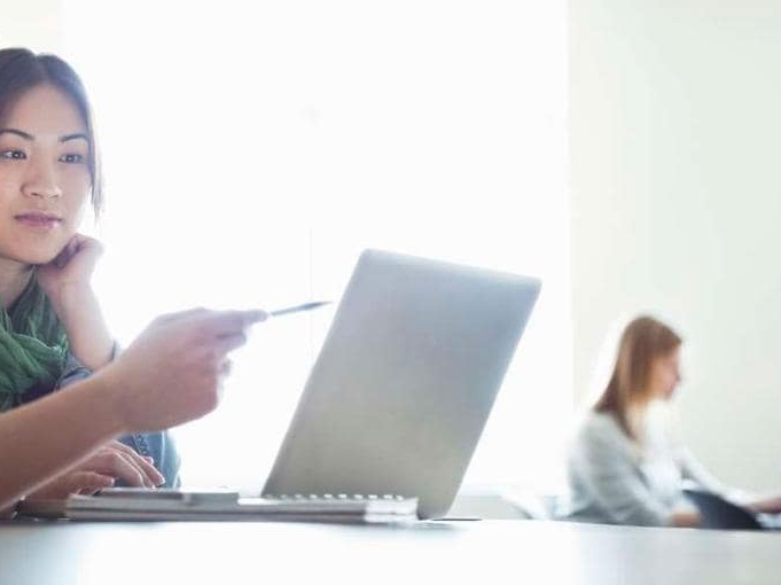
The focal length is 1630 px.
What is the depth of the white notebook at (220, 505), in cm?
148.2
